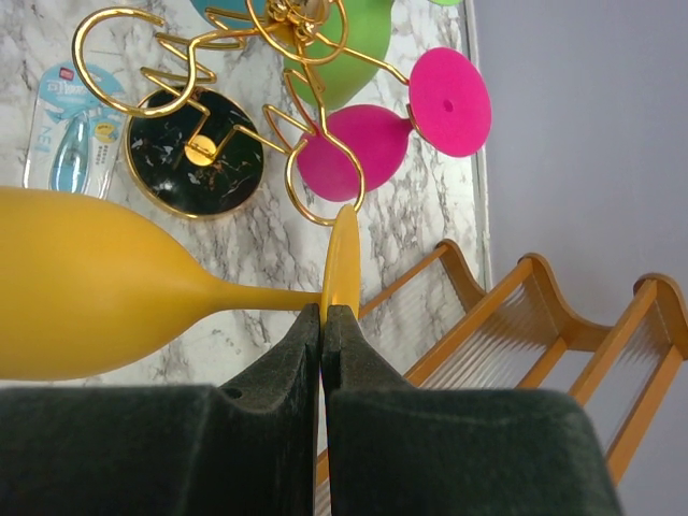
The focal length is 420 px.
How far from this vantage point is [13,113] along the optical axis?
40.8 cm

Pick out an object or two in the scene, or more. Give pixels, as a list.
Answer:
- yellow wine glass (97,285)

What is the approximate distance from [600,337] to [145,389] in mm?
611

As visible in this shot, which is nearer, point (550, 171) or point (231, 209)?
point (231, 209)

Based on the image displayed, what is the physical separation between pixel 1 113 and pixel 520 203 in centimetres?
70.4

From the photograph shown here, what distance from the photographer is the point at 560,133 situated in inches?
25.79

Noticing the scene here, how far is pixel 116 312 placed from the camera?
0.150 meters

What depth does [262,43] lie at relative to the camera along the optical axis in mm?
555

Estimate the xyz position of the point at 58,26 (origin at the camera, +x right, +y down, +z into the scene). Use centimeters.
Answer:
(-29.9, -24.3, 43.5)

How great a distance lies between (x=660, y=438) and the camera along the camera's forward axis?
543 mm

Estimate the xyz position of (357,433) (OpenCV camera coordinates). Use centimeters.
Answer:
(0.1, 1.4, 3.3)

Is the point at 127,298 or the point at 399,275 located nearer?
the point at 127,298

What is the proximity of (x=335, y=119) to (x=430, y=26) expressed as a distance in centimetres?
47.8

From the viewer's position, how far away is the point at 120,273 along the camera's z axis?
151 millimetres

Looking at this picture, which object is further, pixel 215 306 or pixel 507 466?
pixel 215 306

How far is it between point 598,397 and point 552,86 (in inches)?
18.90

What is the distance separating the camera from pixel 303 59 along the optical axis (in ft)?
0.799

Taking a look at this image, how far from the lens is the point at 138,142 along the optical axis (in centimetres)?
44.8
